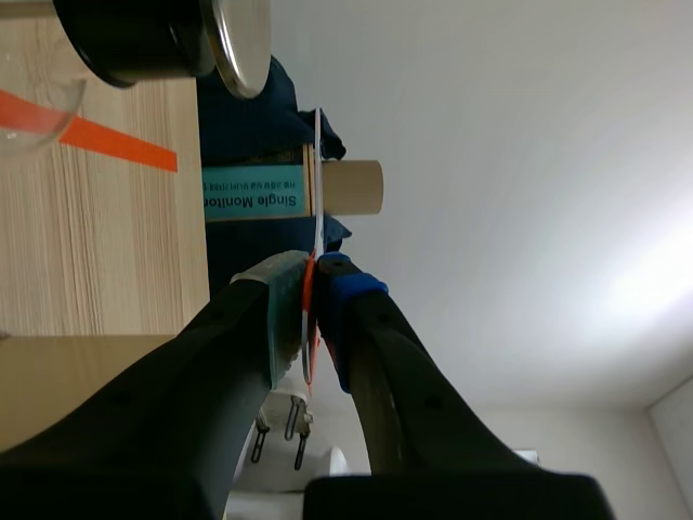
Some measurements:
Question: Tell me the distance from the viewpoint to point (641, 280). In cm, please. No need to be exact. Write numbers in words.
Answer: One hundred forty-two centimetres.

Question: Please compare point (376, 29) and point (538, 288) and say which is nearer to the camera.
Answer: Point (376, 29).

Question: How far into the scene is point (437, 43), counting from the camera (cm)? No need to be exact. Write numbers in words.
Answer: Ninety centimetres.

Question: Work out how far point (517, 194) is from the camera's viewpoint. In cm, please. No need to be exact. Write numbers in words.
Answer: One hundred seventeen centimetres.

